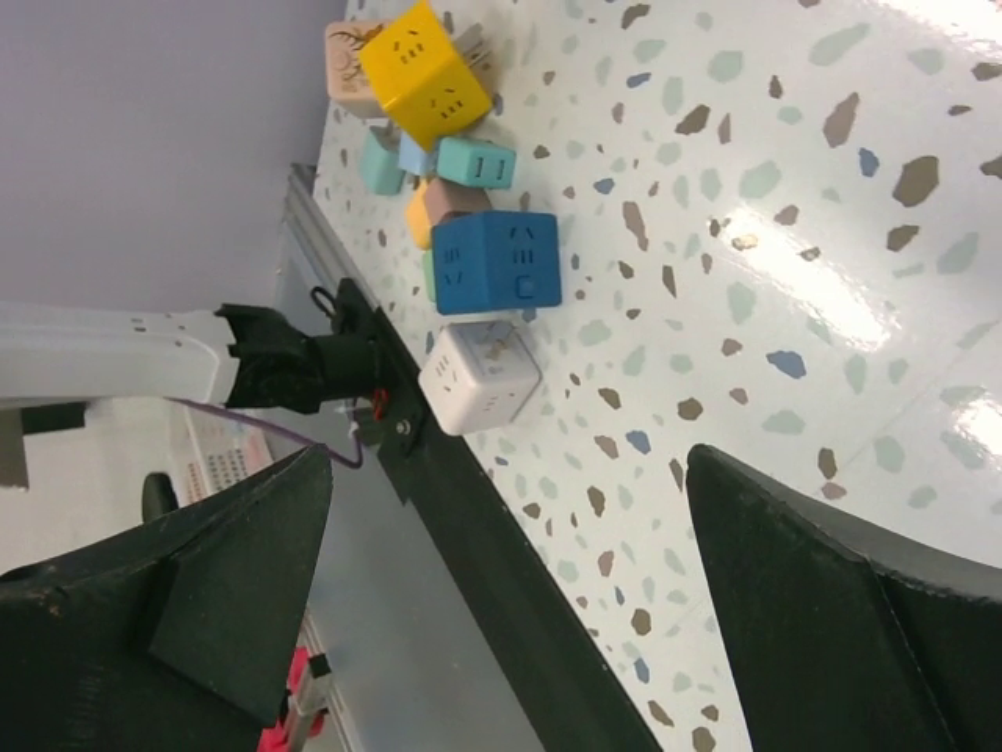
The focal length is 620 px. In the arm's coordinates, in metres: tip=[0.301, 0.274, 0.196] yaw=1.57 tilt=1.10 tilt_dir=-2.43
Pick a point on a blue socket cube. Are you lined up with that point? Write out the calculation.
Blue socket cube: at (495, 259)
Where the gripper would land if lowered vertically: (850, 392)
Offset right in the picture ≈ -0.182 m
Offset up in the picture ≈ 0.063 m
Picture right, in the arm's axes = (cos(yaw), sin(yaw)) = (cos(1.57), sin(1.57)) = (0.001, 1.000)
Picture up, in the arm's axes = (-sin(yaw), cos(yaw)) = (-1.000, 0.001)
Move = offset right × picture right + offset up × picture up = -0.182 × (0.001, 1.000) + 0.063 × (-1.000, 0.001) = (-0.063, -0.182) m
New position = tip + move = (0.301, 0.274) + (-0.063, -0.182) = (0.238, 0.092) m
Distance to move = √((-0.063)² + (-0.182)²) = 0.193 m
Lined up (within 0.02 m)? 0.193 ≥ 0.02, so no
